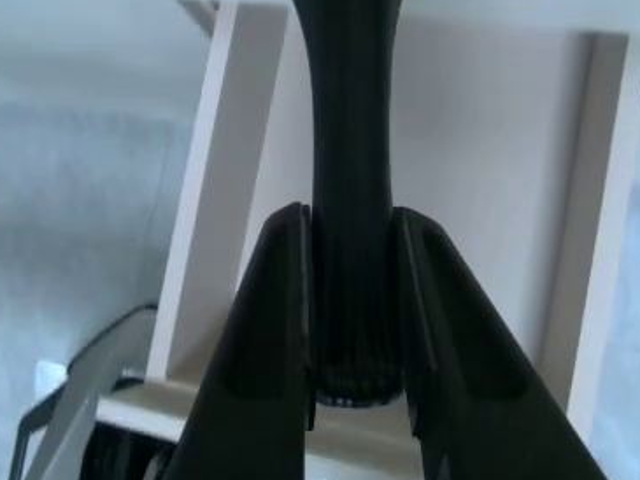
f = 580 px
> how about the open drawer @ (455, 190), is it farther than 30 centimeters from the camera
Yes.
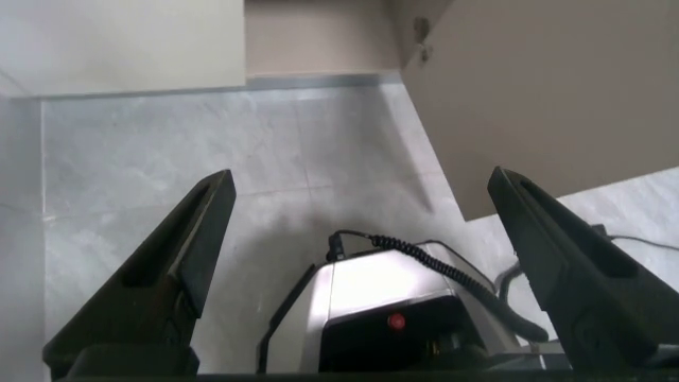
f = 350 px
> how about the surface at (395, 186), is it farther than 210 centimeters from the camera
No.
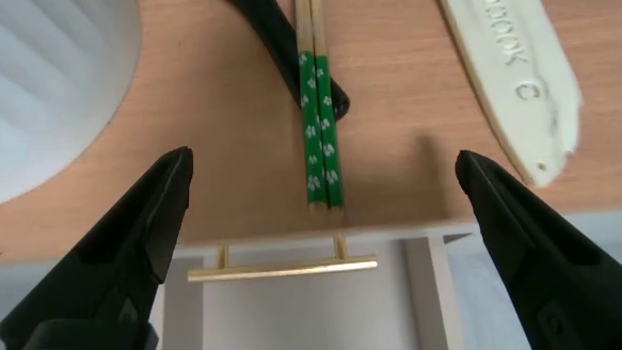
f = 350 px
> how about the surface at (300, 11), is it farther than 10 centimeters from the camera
Yes.
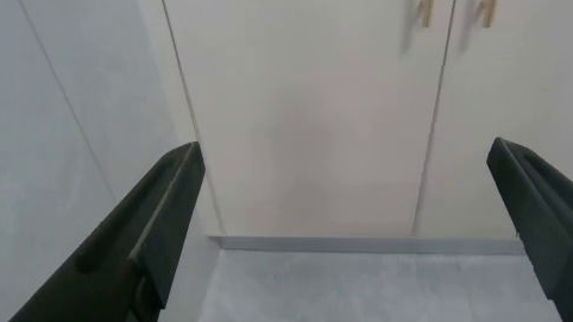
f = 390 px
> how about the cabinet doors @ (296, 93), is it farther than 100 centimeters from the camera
No.
